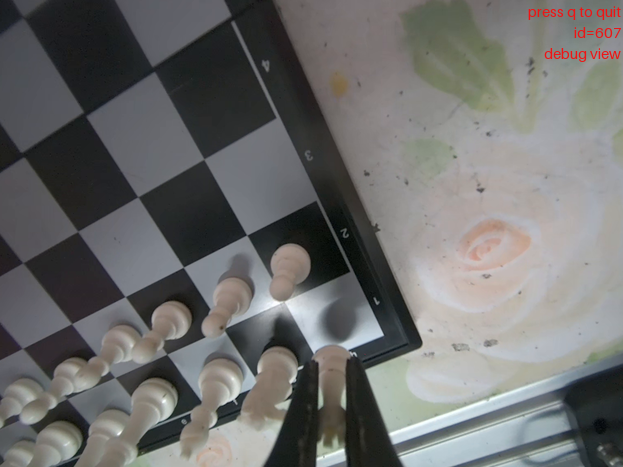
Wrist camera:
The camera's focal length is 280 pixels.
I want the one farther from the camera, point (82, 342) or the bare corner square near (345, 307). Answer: Point (82, 342) is the more distant one.
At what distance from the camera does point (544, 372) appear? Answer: Around 140 millimeters.
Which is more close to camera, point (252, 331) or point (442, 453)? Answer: The nearer one is point (252, 331).
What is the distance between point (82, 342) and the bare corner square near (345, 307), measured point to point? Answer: Just about 126 millimeters.
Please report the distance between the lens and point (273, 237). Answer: Estimated at 115 millimeters.
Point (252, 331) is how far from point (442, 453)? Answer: approx 140 millimeters
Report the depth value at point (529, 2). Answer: Somewhere near 92 millimeters.
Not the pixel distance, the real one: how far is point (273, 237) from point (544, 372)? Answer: Approximately 156 millimeters.
